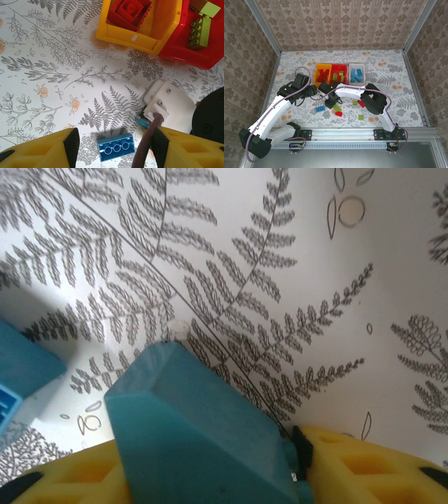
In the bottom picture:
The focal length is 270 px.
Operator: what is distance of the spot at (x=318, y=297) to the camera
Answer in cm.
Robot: around 7.9 cm
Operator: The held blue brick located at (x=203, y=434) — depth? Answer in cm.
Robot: around 6.0 cm
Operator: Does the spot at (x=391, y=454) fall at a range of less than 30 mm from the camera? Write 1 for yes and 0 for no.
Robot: 0
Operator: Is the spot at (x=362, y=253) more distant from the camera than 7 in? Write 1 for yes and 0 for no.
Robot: 0
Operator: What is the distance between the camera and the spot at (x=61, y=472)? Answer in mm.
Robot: around 63 mm
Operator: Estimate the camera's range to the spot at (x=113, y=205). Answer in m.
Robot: around 0.074 m
